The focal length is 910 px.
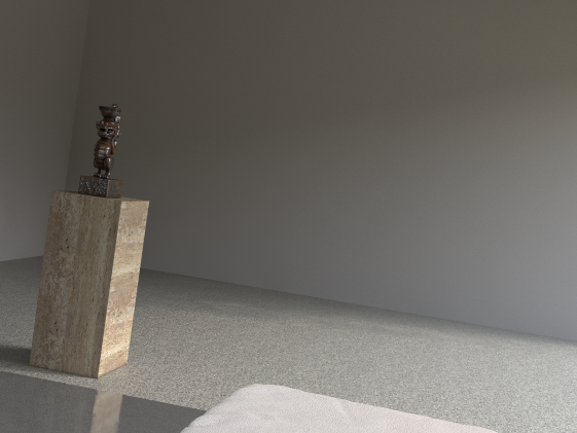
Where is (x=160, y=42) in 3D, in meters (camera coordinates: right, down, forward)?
(-1.00, -1.36, 7.10)

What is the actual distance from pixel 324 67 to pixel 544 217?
1962 mm

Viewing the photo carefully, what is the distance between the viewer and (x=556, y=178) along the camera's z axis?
661cm

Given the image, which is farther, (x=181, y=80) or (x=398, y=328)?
(x=181, y=80)

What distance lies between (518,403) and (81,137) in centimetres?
432

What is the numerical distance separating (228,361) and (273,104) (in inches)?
124

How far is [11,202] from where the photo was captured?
642 cm

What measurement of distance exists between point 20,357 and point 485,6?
4.44 metres

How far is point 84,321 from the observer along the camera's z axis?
11.6 ft

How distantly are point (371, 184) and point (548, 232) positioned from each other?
1326 millimetres

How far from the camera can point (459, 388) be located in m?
4.35

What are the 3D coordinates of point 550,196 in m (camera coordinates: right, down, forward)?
(1.90, -0.14, 6.62)

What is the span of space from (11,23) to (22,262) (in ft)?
5.49

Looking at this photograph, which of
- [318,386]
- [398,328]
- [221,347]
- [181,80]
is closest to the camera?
[318,386]

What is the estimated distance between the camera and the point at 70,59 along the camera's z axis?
7.01m

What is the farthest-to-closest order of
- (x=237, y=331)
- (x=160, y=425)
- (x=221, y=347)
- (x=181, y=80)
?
(x=181, y=80)
(x=237, y=331)
(x=221, y=347)
(x=160, y=425)

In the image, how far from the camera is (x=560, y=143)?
6.60m

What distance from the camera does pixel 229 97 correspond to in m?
7.02

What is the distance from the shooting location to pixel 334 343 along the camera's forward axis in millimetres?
5082

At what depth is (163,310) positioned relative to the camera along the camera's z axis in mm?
5340

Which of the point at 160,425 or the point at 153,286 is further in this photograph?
the point at 153,286

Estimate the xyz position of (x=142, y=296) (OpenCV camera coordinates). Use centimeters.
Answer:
(-92, 51, 573)

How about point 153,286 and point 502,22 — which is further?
point 502,22
